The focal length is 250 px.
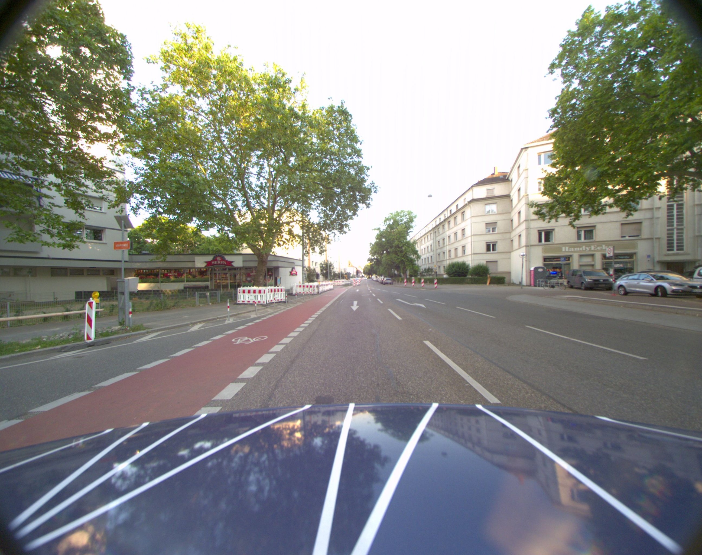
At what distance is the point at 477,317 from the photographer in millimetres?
9764

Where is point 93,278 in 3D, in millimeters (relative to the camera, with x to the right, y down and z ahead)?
(-22569, -131, 21468)

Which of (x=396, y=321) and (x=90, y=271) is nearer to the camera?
(x=396, y=321)

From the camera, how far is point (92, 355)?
609 centimetres

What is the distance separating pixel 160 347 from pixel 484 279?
1339 inches

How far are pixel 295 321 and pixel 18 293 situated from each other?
23.2 meters

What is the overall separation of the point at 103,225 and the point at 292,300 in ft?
61.5

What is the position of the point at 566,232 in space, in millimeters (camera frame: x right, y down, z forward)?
(24106, -5332, 27702)

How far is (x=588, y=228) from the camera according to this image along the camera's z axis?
2708 cm

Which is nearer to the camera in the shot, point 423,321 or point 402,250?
point 423,321

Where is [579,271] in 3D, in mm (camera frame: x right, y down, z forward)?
(21887, -883, 23770)

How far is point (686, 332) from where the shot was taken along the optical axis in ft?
23.6

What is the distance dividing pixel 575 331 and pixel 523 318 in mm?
2326

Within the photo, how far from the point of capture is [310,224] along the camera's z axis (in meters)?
25.4

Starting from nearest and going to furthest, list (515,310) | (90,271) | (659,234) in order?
(515,310) → (90,271) → (659,234)

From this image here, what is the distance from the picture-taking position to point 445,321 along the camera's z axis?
8932 millimetres

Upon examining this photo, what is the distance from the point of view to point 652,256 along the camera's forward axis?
25.1 m

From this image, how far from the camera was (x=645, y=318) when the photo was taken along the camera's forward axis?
9.31 m

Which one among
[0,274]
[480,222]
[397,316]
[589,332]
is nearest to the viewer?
[589,332]

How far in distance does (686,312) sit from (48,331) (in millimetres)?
23761

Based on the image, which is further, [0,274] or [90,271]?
[90,271]

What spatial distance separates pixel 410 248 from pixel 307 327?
48230 millimetres

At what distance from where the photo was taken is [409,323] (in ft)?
28.7
